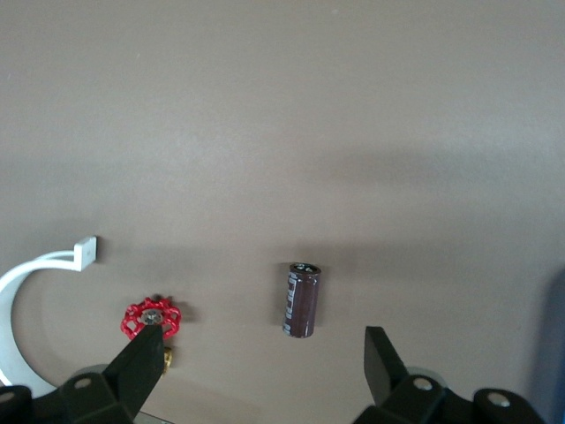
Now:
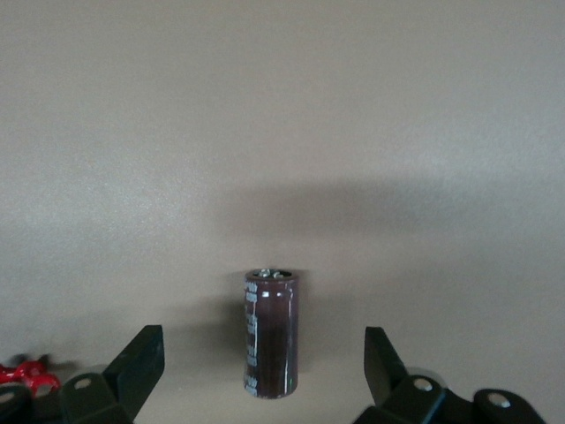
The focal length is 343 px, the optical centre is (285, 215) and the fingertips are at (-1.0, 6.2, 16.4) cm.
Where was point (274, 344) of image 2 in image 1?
[302, 309]
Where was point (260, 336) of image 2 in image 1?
[295, 304]
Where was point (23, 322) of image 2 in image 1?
[159, 276]
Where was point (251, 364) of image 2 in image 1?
[287, 317]
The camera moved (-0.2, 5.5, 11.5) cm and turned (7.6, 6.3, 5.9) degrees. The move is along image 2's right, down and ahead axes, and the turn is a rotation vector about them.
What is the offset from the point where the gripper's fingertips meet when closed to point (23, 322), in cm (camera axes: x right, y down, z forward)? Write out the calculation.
Same point in image 1: (159, 276)
Lens distortion: small
With the camera's turn undone = (159, 276) rotated by (-7.6, -6.3, -5.9) degrees = (119, 345)
Shift in x = 119 − 23 = 96 px
Pixels from centre = 119 − 285 = -166 px
Depth = (focal length × move right − pixels from centre × move ahead) ÷ shift = (343 × (-0.2) − (-166) × 11.5) ÷ 96 = (-68.6 − (-1909)) ÷ 96 = 1840.4 ÷ 96 = 19.2 cm
Right of the camera ≈ -14.8 cm
Down from the camera ≈ 6.1 cm
From the fingertips = (right, down, depth) − fingertips = (-14.8, 6.1, 19.2) − (-1.0, 6.2, 16.4) = (-13.8, -0.1, 2.8) cm
Between the fingers? no
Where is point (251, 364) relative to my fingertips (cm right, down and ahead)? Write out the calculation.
Same point in image 1: (287, 317)
Lens distortion: small, but the parallax is too slight for a reliable depth
Estimated depth ≈ 17.5 cm
Right of the camera = (x − centre x) × depth ÷ focal length = (251 − 285) × 17.5 ÷ 343 = -1.7 cm
Down from the camera = (y − centre y) × depth ÷ focal length = (364 − 215) × 17.5 ÷ 343 = 7.6 cm
From the fingertips = (right, down, depth) − fingertips = (-1.7, 7.6, 17.5) − (-1.0, 6.2, 16.4) = (-0.7, 1.4, 1.1) cm
Between the fingers? maybe
